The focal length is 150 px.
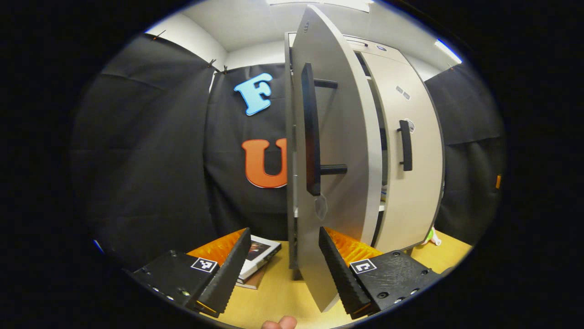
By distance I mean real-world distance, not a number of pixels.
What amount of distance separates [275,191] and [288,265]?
1.418 ft

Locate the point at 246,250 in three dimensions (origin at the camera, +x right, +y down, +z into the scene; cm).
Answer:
(-4.5, 9.7, 12.0)

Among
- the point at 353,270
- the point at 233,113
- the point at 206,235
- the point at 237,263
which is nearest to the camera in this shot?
the point at 353,270

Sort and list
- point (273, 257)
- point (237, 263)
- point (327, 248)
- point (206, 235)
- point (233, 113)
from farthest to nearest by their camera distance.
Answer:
point (233, 113), point (206, 235), point (273, 257), point (327, 248), point (237, 263)

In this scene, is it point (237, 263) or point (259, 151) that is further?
point (259, 151)

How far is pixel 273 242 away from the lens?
525mm

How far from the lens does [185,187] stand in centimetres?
58.4

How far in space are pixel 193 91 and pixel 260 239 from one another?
947 millimetres

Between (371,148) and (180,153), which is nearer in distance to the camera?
(371,148)

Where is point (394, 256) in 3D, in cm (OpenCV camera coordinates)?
(7.3, 7.1, 6.3)

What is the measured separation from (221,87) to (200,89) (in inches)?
6.77

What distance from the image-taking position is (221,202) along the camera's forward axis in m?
0.750

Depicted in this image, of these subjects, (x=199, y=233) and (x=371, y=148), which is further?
(x=199, y=233)

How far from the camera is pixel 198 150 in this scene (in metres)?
0.665

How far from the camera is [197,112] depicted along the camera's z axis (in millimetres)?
645

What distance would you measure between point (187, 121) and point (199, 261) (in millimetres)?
793

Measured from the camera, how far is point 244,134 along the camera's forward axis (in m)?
0.796

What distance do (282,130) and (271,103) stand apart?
21.2 centimetres

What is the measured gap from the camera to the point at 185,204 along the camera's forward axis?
0.566 m

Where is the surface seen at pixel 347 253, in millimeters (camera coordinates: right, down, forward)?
(45, 79, 89)

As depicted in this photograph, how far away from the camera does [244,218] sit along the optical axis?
76.3 cm

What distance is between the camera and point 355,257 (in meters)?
0.082

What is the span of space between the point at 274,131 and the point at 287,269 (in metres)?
0.780
